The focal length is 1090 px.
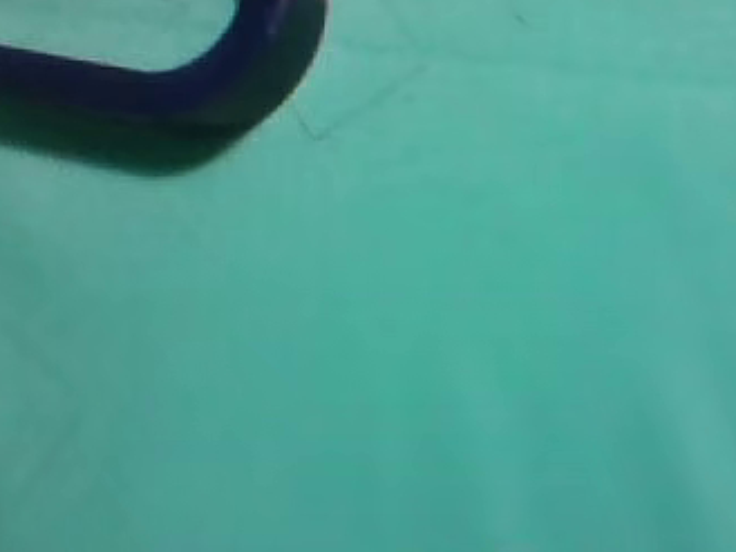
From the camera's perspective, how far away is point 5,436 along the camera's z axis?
30.5 centimetres

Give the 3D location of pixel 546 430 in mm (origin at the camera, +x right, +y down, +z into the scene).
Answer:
(44, 38, 266)

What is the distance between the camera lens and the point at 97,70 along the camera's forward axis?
274mm

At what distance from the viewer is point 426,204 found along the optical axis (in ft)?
0.908

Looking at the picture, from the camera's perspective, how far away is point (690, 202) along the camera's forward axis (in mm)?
255

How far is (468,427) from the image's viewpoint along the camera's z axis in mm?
272

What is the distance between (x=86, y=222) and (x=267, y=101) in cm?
6.2

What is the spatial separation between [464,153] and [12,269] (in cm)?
12.8

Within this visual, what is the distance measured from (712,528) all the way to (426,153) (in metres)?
0.115

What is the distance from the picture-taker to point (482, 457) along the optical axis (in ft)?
0.890

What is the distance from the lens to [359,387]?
28.1 cm

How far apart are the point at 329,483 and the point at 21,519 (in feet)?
0.286

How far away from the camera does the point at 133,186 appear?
0.975 feet

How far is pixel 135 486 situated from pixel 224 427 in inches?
1.16

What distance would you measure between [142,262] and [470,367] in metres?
0.092

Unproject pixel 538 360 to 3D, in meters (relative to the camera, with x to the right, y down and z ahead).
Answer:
(0.042, 0.021, 0.267)

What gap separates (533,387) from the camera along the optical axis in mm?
268

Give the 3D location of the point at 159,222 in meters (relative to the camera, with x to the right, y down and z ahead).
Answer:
(-0.055, -0.014, 0.295)
